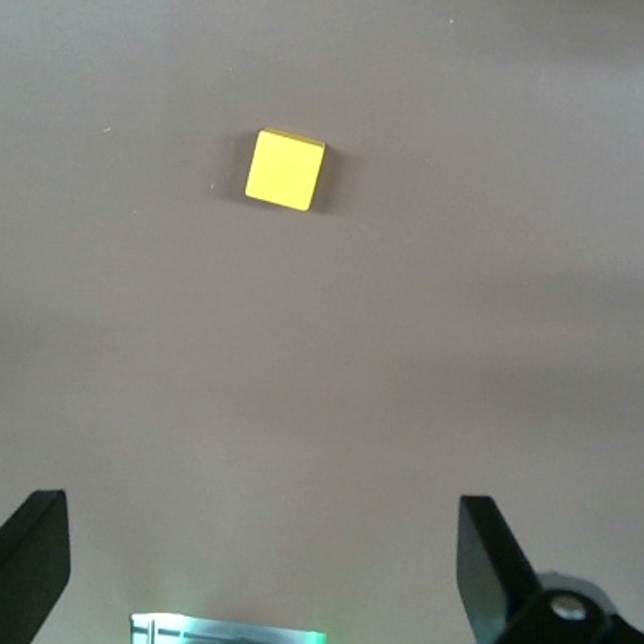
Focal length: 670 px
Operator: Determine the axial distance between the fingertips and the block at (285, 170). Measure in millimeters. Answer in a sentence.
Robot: The remaining forward travel before the fingers are even with the block at (285, 170) is 344 mm.
